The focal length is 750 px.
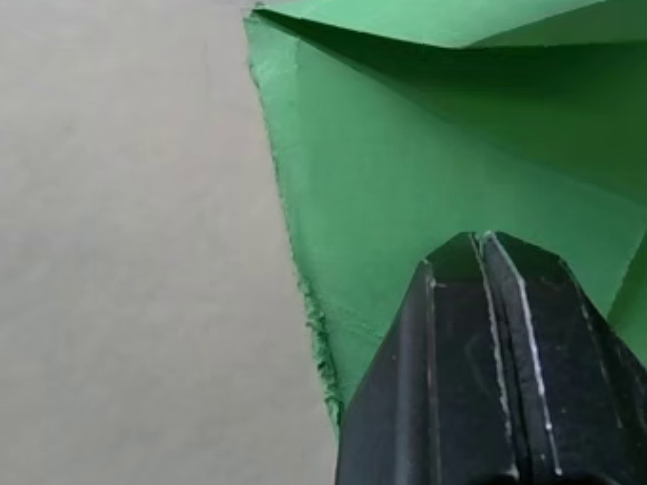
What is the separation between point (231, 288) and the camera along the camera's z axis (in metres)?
0.105

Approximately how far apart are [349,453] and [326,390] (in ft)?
0.094

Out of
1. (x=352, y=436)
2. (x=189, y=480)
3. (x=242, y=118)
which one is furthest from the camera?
(x=242, y=118)

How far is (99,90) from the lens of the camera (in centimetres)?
12.1

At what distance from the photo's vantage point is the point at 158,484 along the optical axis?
0.094 metres

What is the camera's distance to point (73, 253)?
108mm

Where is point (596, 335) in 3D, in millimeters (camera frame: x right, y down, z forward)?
(26, 9, 69)

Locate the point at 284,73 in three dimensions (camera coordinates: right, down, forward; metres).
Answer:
(-0.006, -0.027, 0.120)

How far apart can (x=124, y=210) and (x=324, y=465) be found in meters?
0.046

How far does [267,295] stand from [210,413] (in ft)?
0.055

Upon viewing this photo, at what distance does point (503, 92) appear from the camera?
11.3cm

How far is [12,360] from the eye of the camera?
0.102m

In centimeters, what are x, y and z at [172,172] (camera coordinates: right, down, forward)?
(-2.2, -1.0, 11.4)

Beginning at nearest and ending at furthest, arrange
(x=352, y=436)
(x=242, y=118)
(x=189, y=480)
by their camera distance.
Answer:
(x=352, y=436) → (x=189, y=480) → (x=242, y=118)

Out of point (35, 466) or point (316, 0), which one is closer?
point (35, 466)

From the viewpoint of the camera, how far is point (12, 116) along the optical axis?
119 millimetres

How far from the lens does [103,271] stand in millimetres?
107

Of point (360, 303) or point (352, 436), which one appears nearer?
point (352, 436)

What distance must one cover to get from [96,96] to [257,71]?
0.025 m

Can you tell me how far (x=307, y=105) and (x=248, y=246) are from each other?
0.025 metres

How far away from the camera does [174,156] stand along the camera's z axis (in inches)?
4.52

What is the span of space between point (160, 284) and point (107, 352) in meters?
0.011

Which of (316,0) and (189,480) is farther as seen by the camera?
(316,0)
